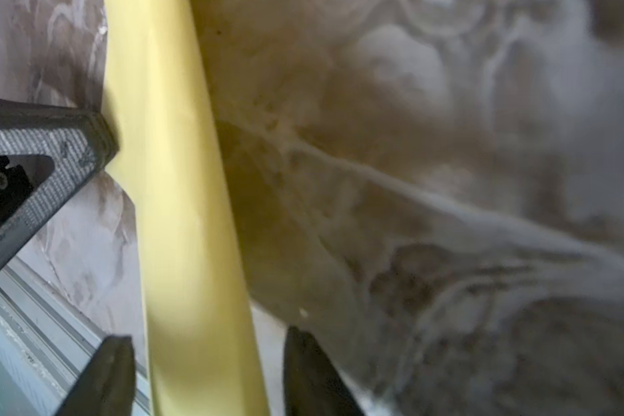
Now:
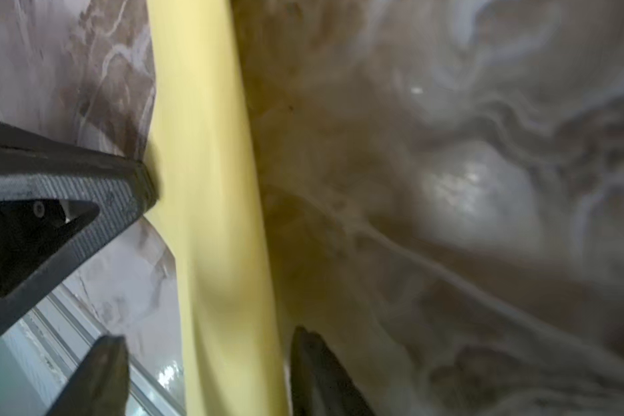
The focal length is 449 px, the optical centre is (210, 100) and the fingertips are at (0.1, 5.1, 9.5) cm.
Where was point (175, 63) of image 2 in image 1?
out of view
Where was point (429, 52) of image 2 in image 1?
out of view
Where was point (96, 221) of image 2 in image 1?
[52, 176]
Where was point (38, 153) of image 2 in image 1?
out of view
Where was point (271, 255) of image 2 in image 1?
[229, 190]
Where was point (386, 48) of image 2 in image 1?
out of view
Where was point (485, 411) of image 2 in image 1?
[423, 312]
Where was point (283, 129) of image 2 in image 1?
[214, 57]
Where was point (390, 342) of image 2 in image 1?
[331, 260]
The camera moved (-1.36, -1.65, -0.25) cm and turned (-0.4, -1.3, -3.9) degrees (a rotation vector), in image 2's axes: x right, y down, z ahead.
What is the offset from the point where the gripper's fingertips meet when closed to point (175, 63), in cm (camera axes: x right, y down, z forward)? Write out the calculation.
Same point in image 1: out of view, so can't triangulate
Depth ≈ 11.9 cm
Right of the camera = (x − centre x) × depth / focal length = (175 − 210) × 11.9 / 449 = -0.9 cm
Down from the camera = (y − centre y) × depth / focal length = (63 − 100) × 11.9 / 449 = -1.0 cm
Offset = (right, down, depth) − fingertips = (-0.9, -1.0, 11.9) − (0.1, 5.1, 9.5) = (-1.0, -6.1, 2.4) cm
Would the fingertips close on that exact spot? no
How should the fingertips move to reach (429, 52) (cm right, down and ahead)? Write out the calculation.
Same point in image 1: out of view, so can't triangulate
Depth ≈ 7.9 cm
Right of the camera = (x − centre x) × depth / focal length = (429 − 210) × 7.9 / 449 = 3.9 cm
Down from the camera = (y − centre y) × depth / focal length = (52 − 100) × 7.9 / 449 = -0.8 cm
Offset = (right, down, depth) − fingertips = (3.9, -0.8, 7.9) − (0.1, 5.1, 9.5) = (3.8, -5.9, -1.6) cm
Would the fingertips close on that exact spot? no
